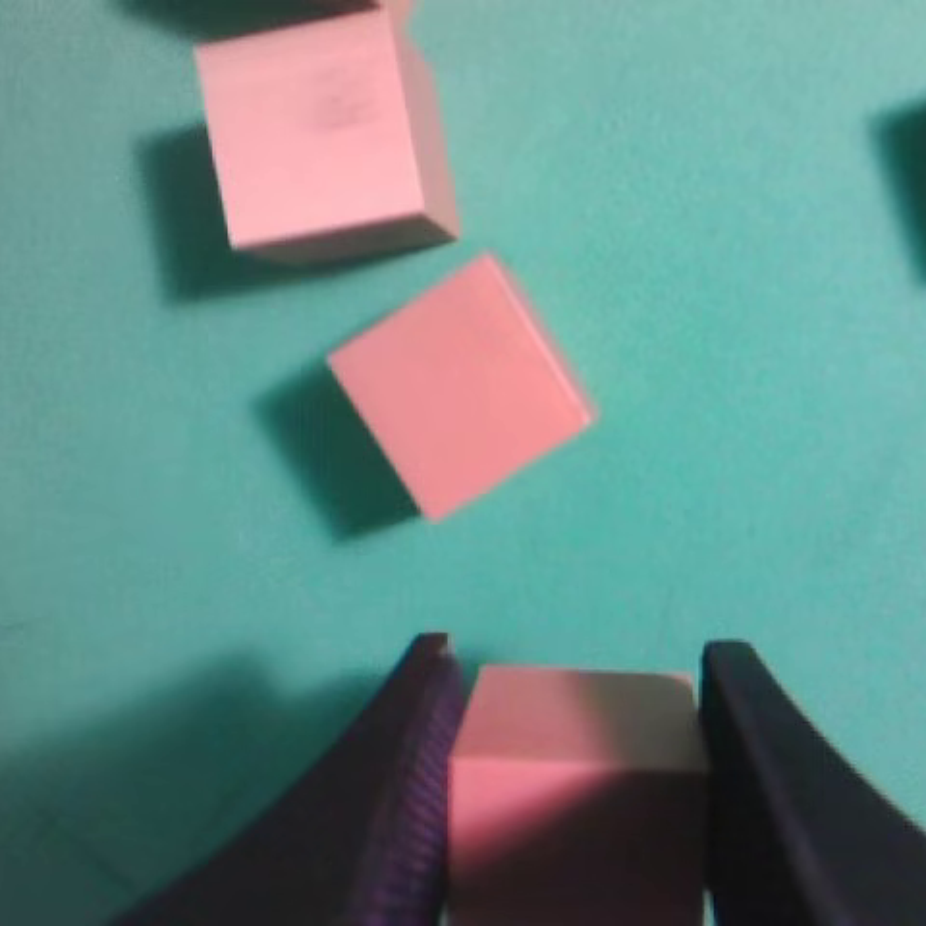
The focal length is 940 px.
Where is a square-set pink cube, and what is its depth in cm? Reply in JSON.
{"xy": [321, 132], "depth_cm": 14.1}
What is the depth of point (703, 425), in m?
0.17
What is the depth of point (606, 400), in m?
0.17
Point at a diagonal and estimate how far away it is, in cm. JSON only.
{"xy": [460, 384], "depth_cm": 14.3}
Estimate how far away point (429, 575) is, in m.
0.18
